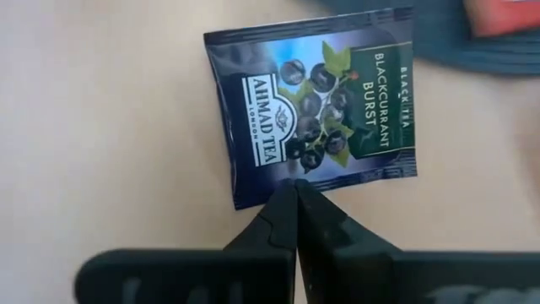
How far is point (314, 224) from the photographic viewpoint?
0.074 metres

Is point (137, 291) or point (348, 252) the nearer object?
point (137, 291)

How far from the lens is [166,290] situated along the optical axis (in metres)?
0.036

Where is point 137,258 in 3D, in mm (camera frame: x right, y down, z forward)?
(-17, 13, 34)

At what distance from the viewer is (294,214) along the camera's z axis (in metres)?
0.075

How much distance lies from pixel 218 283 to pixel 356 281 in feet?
0.090

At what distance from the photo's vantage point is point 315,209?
7.9 cm

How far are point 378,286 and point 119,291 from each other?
0.123 feet

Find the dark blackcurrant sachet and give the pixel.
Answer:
[311,103]

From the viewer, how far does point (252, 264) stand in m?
0.035

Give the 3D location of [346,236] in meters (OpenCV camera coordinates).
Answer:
(0.018, 0.019, 0.063)

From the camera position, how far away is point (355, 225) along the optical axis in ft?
0.228

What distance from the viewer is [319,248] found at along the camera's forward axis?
70 mm

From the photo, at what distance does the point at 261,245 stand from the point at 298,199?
0.031m

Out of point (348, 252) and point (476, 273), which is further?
point (348, 252)

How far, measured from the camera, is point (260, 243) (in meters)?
0.059
